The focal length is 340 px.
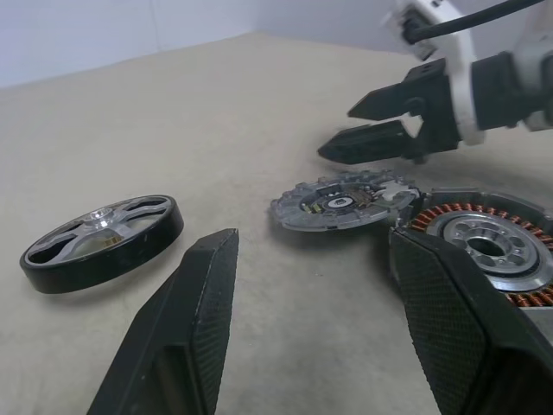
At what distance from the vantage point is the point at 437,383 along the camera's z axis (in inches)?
2.93

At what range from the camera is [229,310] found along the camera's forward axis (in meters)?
0.091

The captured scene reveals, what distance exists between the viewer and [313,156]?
303mm

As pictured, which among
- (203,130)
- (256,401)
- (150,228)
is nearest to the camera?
(256,401)

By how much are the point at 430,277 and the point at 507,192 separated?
0.206m

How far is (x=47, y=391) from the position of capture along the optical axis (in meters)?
0.143

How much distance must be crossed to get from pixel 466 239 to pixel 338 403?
0.343 ft

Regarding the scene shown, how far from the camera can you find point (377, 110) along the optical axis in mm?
263

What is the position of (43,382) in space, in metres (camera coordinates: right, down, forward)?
(-0.101, 0.074, 0.146)

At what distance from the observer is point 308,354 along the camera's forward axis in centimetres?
14.9

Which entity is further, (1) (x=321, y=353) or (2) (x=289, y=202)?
(2) (x=289, y=202)

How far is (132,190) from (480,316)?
26.6 centimetres

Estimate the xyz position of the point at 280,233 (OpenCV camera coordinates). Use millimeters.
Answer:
(2, 15, 218)

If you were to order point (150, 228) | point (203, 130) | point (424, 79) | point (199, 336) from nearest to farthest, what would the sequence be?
point (199, 336)
point (150, 228)
point (424, 79)
point (203, 130)

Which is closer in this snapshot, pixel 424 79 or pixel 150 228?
pixel 150 228

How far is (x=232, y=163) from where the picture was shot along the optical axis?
302mm

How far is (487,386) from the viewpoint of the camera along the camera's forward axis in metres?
0.060

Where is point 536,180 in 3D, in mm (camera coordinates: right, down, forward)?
(189, -22, 247)

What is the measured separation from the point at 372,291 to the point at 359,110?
0.164 meters

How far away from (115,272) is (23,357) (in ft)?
0.178

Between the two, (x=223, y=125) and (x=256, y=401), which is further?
(x=223, y=125)

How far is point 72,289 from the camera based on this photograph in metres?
0.165

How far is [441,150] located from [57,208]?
288mm
